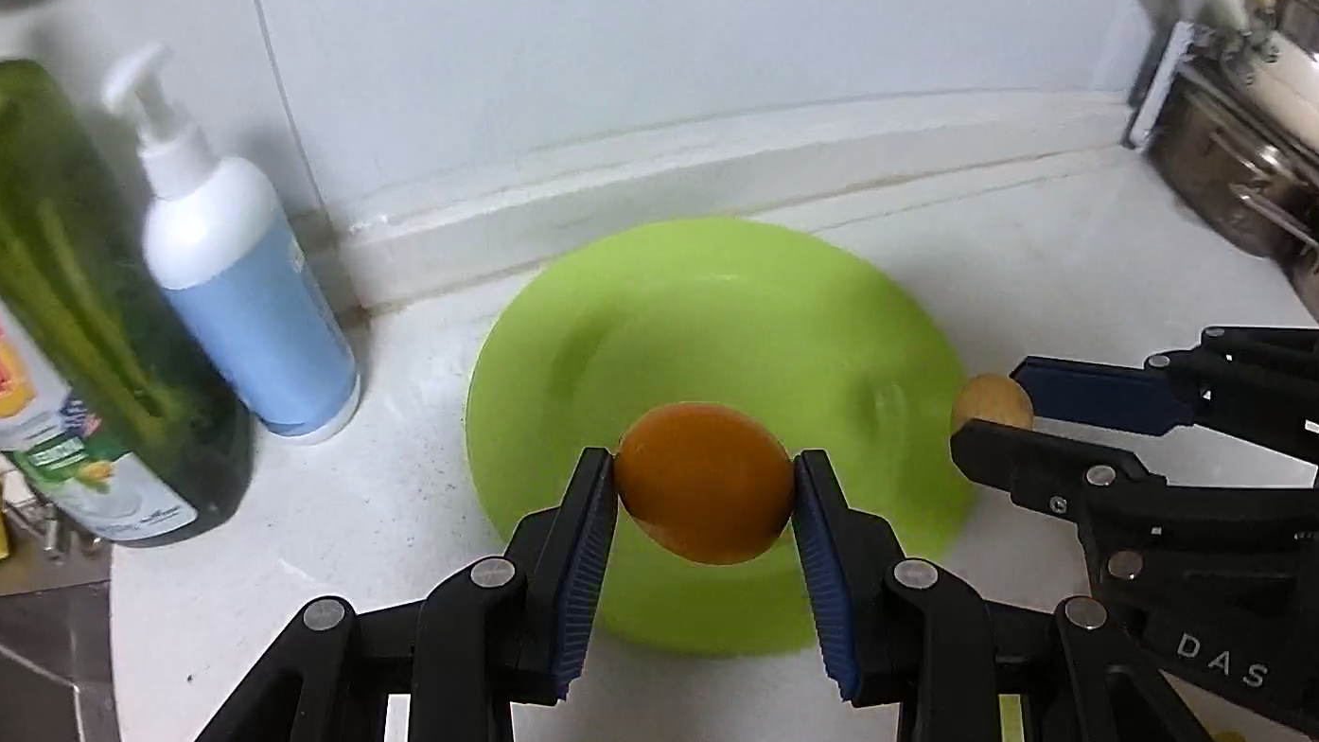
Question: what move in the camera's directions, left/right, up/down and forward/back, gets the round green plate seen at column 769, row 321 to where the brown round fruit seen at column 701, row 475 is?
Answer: Left: 33 mm, down: 28 mm, back: 179 mm.

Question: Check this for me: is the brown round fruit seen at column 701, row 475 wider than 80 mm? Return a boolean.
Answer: False

